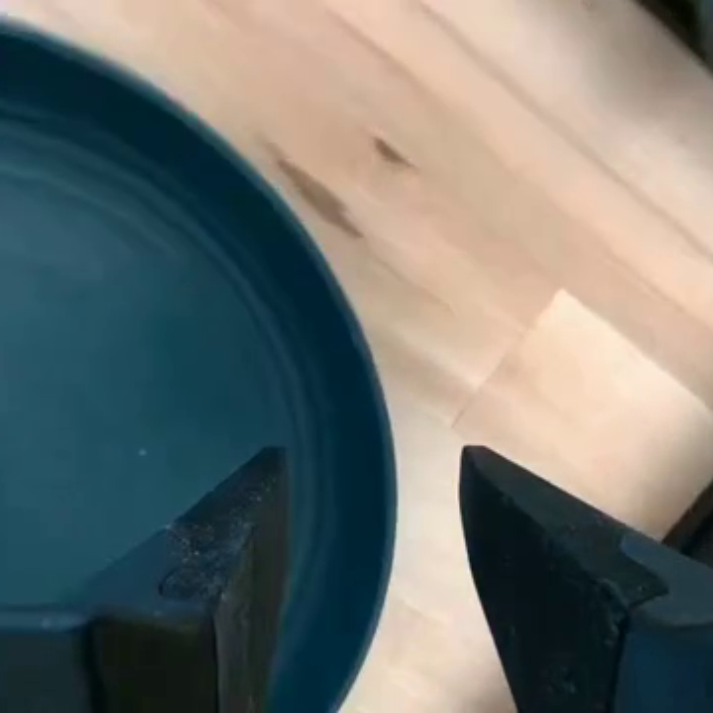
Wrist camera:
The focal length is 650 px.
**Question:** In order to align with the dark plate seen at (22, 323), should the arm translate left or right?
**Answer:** Left

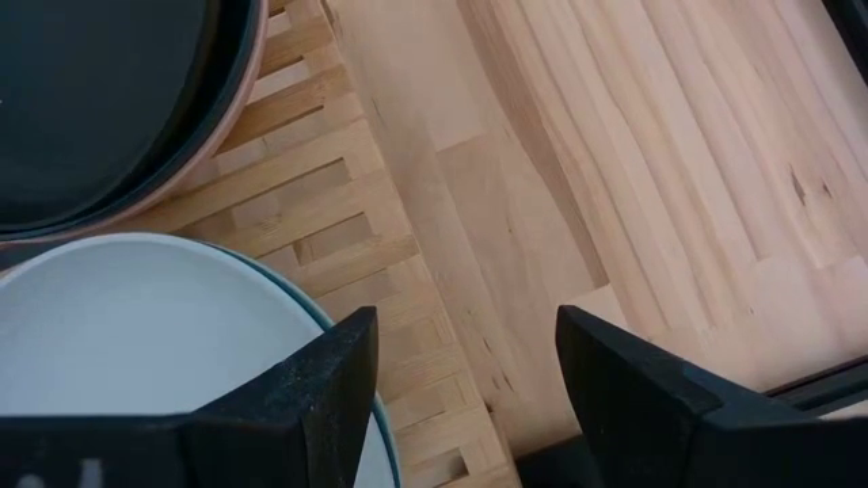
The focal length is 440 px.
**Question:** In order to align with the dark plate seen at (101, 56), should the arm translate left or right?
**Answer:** Left

